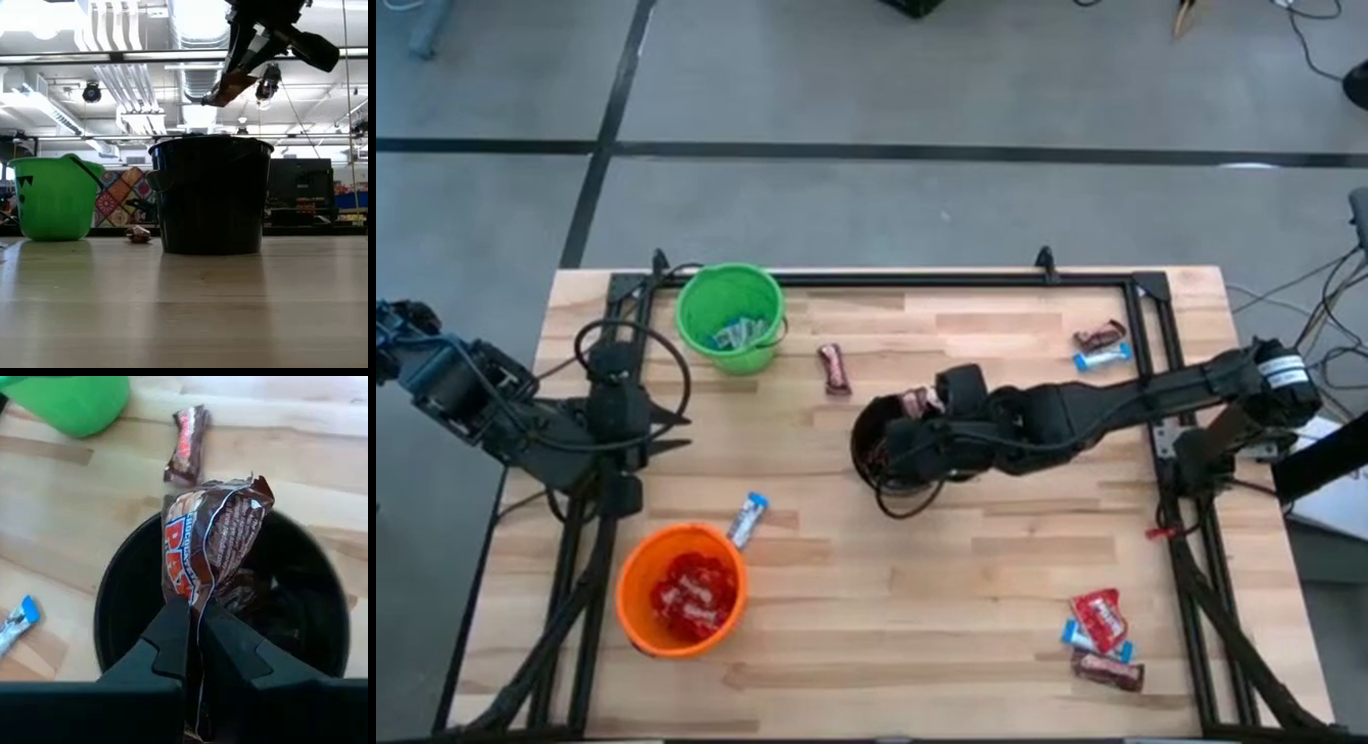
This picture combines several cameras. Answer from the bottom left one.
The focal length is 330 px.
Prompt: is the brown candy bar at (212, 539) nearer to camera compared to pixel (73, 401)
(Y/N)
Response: Y.

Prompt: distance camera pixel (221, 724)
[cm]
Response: 7.6 centimeters.

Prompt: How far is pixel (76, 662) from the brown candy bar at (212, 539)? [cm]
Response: 28.4 centimeters.

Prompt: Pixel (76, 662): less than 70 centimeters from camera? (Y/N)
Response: Y.

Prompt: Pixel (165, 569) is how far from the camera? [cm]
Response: 11.2 centimeters.

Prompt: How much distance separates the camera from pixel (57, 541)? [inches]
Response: 15.2 inches.

